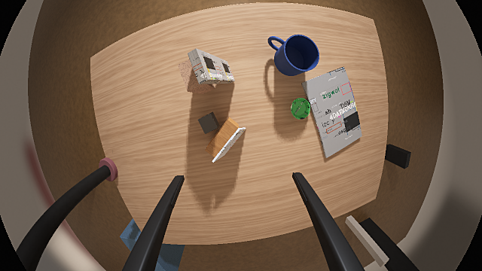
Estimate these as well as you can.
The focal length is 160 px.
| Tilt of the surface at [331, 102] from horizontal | 0° |
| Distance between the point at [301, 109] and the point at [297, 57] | 14.9 cm |
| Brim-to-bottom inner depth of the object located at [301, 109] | 1.1 cm |
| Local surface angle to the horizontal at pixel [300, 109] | 1° |
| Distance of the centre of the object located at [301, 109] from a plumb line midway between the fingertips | 18.2 cm |
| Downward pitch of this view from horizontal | 77° |
